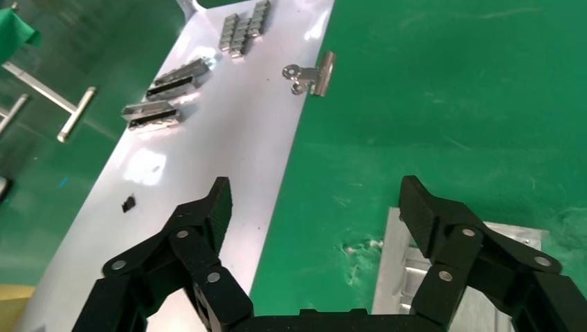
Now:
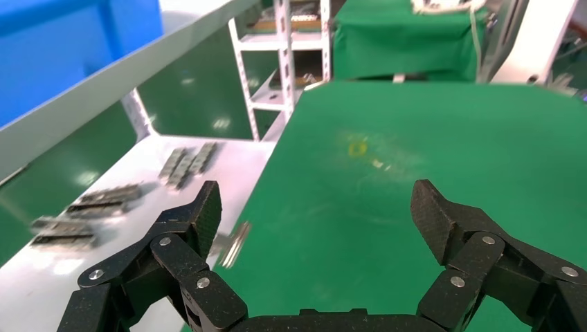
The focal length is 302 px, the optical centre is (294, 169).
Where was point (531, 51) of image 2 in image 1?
out of view
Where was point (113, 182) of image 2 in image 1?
[177, 61]
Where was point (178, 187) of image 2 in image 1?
[241, 53]
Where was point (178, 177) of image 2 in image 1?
[239, 43]
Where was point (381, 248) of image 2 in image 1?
[502, 47]
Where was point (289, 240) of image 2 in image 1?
[384, 61]
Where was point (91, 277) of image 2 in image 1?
on the gripper
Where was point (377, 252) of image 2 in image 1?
[498, 52]
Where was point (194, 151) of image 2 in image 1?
[248, 14]
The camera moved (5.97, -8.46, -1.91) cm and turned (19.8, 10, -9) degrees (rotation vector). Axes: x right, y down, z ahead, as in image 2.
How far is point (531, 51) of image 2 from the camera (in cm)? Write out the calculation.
In image 1: out of view, so can't triangulate
Depth ≈ 161.1 cm
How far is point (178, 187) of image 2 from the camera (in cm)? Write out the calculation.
In image 1: (241, 53)
Lens distortion: small
Without the rotation = (241, 53) rotated by (-19.8, -10, 9) degrees = (201, 150)
Shift in y = 150 − 187 = -37 px
Pixels from centre = 150 − 169 = -19 px
Depth = (focal length × move down − pixels from centre × move ahead) ÷ shift = (302 × (-8.46) − (-19) × (-1.91)) ÷ (-37) = (-2554.92 − 36.29) ÷ (-37) = -2591.21 ÷ (-37) = 70.0 cm
